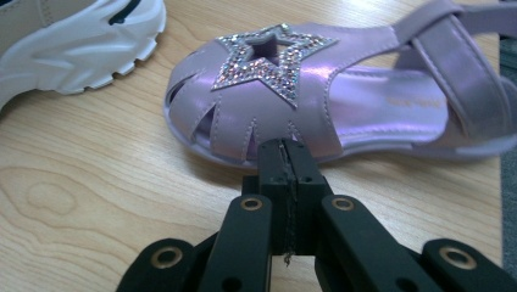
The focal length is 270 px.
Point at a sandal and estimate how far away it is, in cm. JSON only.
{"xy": [429, 107], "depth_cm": 12.4}
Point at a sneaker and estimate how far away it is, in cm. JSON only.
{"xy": [76, 40], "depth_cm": 12.7}
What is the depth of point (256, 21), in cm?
18.2
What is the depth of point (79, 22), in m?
0.124
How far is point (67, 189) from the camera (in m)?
0.125
